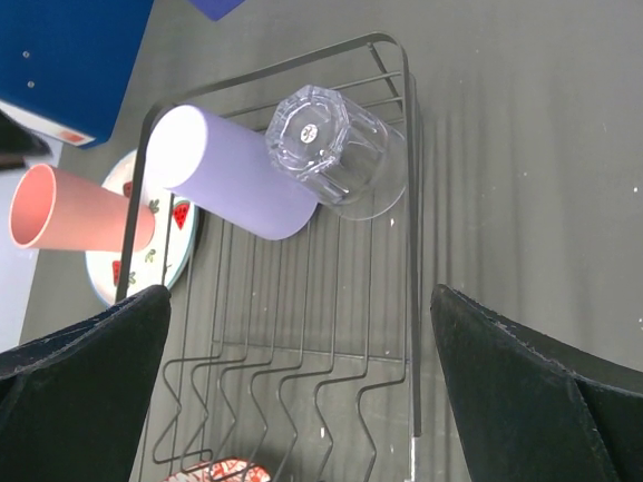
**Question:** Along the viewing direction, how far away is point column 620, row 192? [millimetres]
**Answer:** approx. 290mm

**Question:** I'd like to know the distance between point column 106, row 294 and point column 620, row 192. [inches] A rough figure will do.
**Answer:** approx. 21in

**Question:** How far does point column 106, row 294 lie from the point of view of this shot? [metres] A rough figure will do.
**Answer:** approx. 0.53m

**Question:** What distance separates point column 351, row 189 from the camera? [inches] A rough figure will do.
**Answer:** approx. 12in

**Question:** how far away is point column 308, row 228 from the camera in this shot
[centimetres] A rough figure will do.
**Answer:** approx. 41cm

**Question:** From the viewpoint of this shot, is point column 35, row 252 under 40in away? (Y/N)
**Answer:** Y

